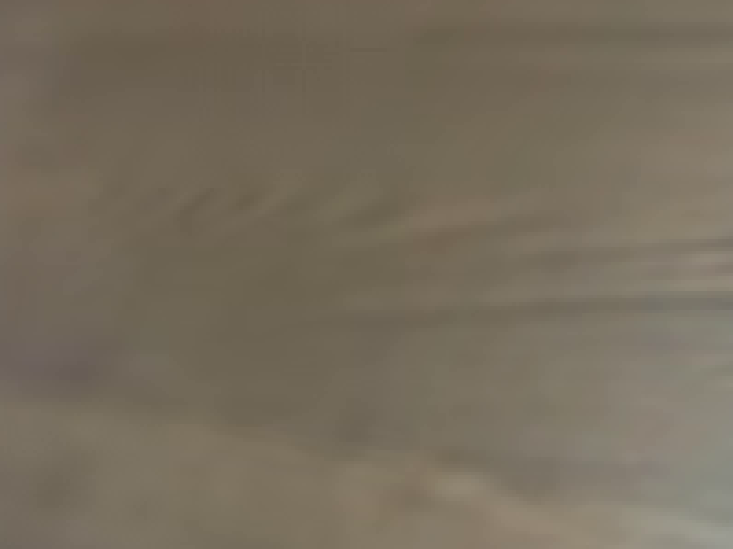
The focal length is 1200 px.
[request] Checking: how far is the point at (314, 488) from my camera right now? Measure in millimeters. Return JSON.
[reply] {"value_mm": 549}
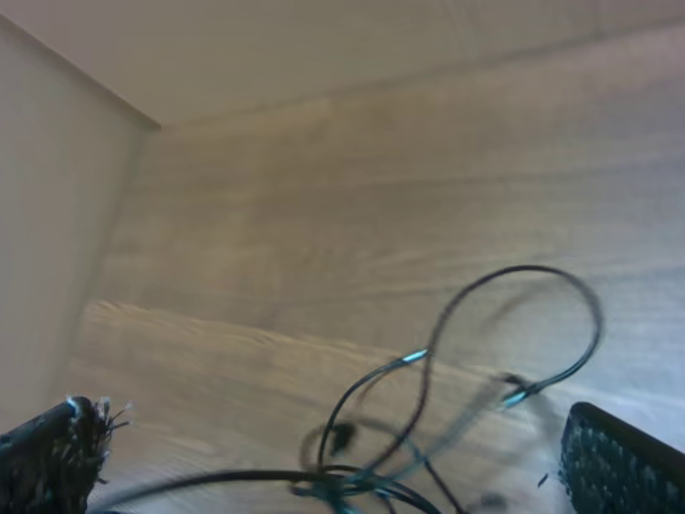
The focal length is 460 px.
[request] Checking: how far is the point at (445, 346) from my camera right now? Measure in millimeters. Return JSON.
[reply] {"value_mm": 489}
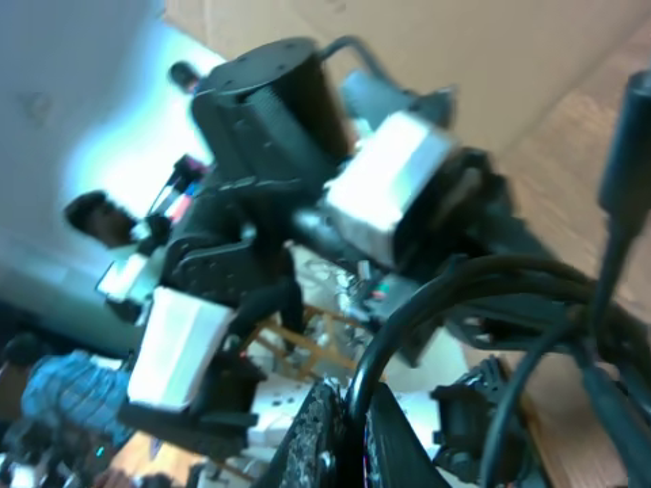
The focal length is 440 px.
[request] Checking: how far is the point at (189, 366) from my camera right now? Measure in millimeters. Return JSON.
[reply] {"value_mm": 377}
